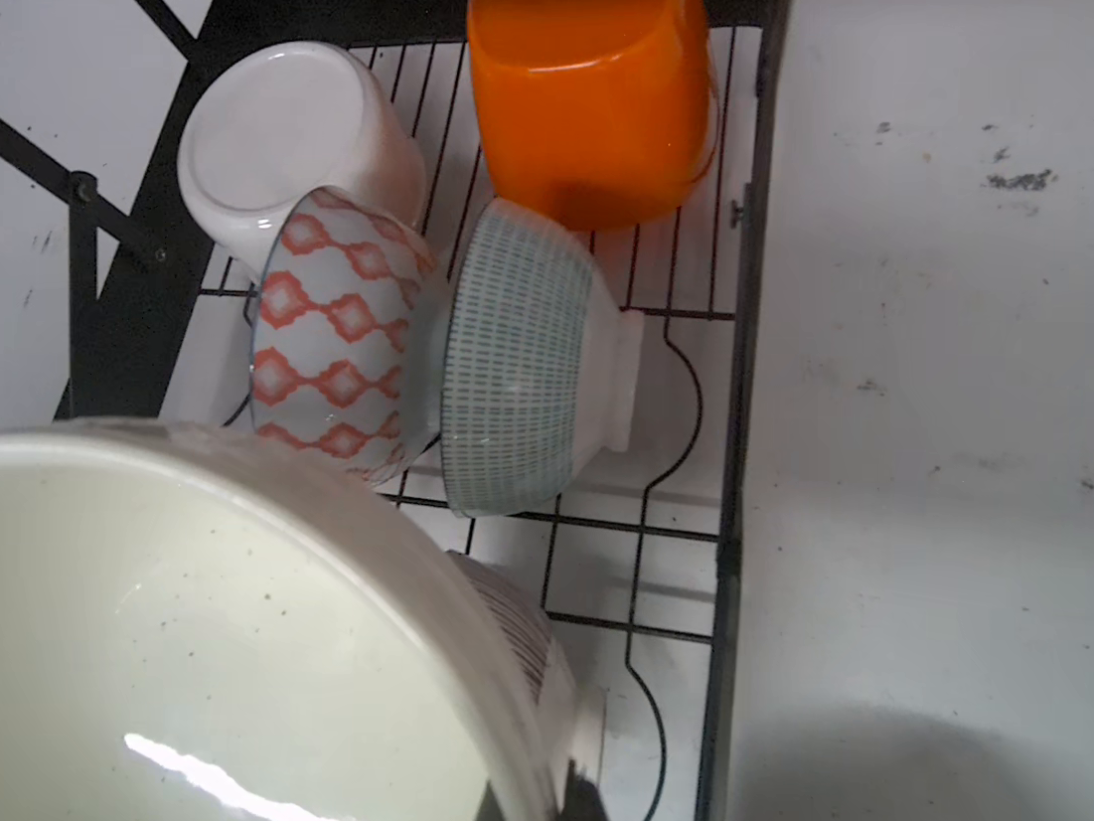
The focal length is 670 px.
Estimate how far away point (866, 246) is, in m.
0.306
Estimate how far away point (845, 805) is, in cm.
24.5
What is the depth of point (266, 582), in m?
0.110
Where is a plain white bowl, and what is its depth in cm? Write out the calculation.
Position in the image: (296, 120)
Opposite edges: (179, 188), (398, 117)
Apparent size = √((398 − 179)² + (188 − 117)²) = 230 px
Physical size ≈ 10.2 cm
Distance from the camera = focal length × physical size / apparent size = 670 × 10.2 / 230 = 29.7 cm
